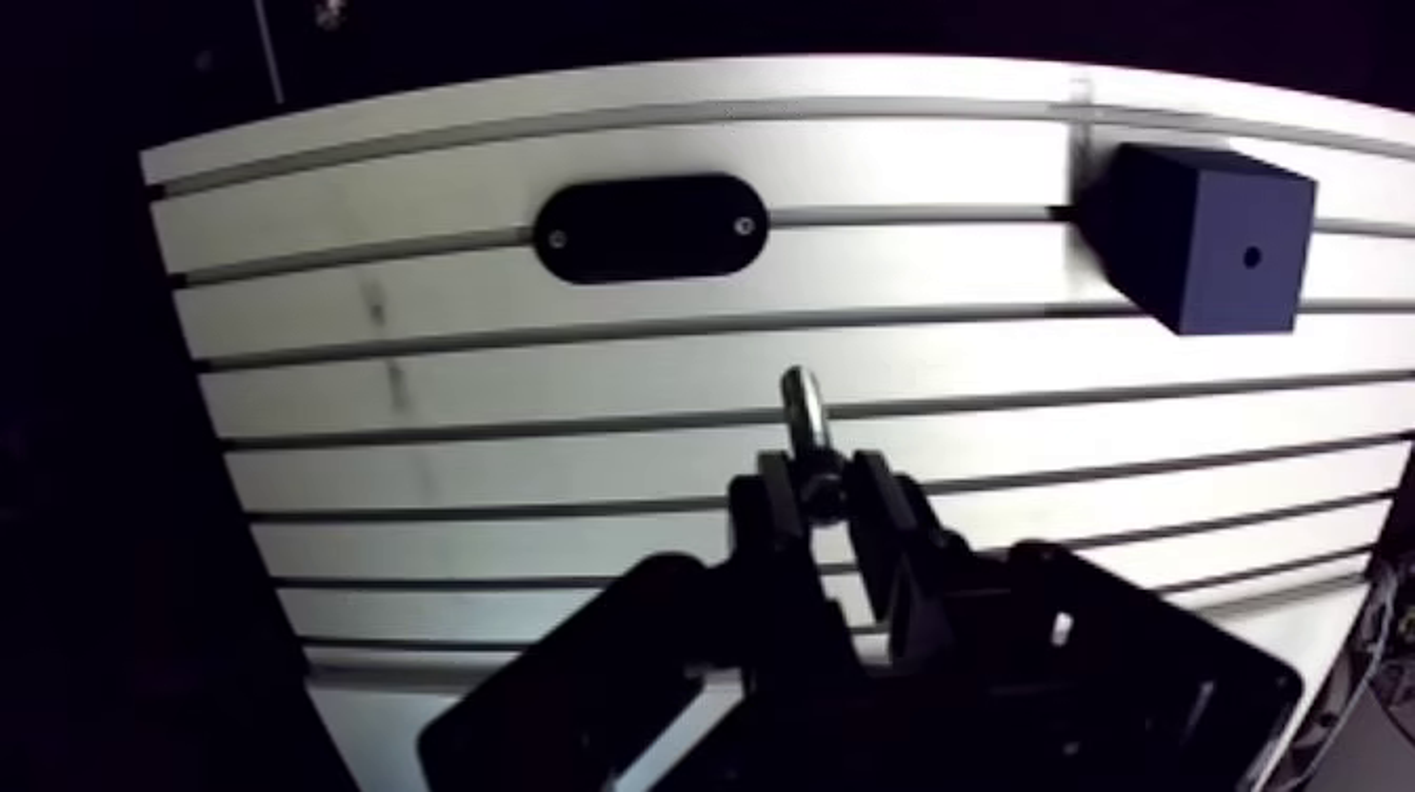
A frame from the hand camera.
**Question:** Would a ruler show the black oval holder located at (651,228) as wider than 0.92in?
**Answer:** yes

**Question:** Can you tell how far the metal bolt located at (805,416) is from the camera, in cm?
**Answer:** 19.0cm

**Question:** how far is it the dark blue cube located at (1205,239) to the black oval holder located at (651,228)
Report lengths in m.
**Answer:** 0.243m

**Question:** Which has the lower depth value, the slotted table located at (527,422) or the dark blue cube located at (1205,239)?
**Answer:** the dark blue cube

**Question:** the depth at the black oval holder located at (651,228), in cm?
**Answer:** 34.7cm

